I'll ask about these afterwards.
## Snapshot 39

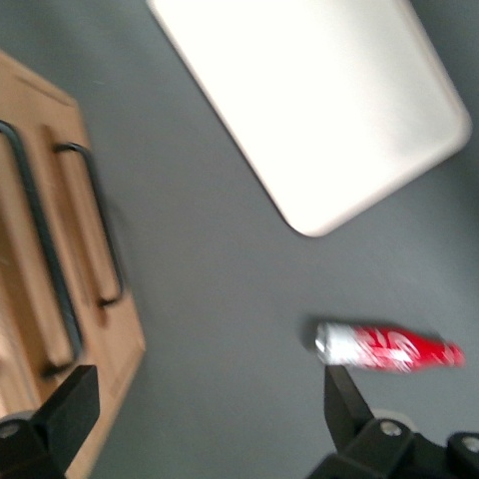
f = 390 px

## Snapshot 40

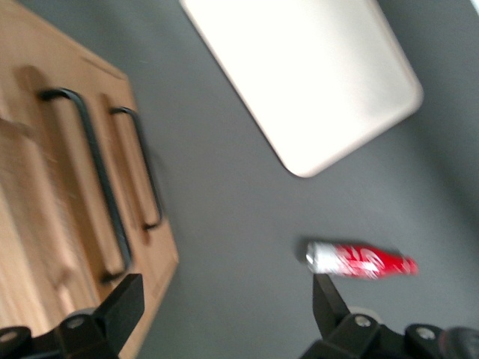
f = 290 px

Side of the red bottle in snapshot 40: right.
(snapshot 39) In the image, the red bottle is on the right.
